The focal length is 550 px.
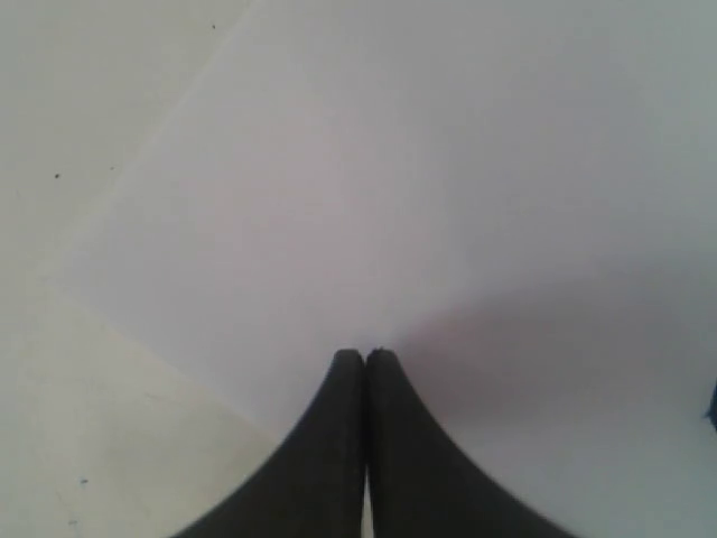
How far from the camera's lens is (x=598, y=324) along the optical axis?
13.5 cm

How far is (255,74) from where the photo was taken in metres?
0.140

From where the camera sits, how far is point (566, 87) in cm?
14.2

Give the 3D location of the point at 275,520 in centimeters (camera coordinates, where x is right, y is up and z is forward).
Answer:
(-0.9, -3.0, 6.1)

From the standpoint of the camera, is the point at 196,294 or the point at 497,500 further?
the point at 196,294

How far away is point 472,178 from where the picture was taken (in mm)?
138

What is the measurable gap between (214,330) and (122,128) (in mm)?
55

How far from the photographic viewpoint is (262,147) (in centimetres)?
13.8

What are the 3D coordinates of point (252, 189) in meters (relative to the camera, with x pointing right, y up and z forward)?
(-0.026, 0.013, 0.136)

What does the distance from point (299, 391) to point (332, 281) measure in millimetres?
27

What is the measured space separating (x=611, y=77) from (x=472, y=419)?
0.304ft

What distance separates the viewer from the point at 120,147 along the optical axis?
0.137 metres

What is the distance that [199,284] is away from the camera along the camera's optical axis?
0.438 feet

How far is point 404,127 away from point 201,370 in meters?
0.078

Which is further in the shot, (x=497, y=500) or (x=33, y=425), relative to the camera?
(x=33, y=425)

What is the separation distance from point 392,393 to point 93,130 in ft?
0.322

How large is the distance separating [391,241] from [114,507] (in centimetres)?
8.9

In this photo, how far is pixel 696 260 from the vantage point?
13.8 cm

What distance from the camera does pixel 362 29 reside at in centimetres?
14.2

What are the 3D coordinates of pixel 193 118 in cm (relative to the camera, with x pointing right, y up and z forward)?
(-4.1, 3.1, 13.8)
